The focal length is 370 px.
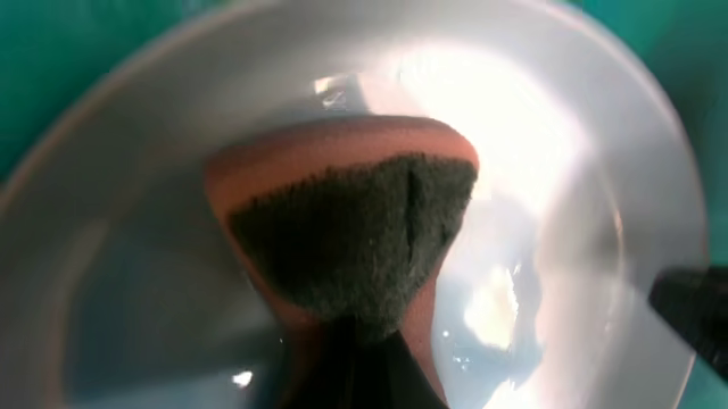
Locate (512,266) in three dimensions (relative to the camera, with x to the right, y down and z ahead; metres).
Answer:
(0.047, 0.019, 0.117)

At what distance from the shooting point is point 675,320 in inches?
4.29

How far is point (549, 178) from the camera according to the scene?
0.112m

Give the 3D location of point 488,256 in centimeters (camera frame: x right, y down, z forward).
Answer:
(3.8, 1.6, 11.5)

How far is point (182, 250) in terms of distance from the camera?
91 millimetres

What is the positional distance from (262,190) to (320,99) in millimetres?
27

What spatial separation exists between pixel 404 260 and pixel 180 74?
0.066m

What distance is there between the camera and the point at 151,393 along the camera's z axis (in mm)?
91

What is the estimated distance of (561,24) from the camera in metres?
0.096

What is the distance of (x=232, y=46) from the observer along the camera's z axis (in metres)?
0.081

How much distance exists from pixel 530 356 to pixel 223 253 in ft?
0.339

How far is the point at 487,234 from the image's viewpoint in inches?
4.47

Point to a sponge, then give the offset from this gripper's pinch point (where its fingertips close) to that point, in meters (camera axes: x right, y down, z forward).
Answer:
(342, 216), offset (-0.004, -0.031, -0.010)

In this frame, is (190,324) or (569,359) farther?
(569,359)

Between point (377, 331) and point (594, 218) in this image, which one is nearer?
point (377, 331)

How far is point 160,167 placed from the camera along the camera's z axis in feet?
0.281

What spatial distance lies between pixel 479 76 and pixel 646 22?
61mm

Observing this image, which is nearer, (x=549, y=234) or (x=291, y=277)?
(x=291, y=277)
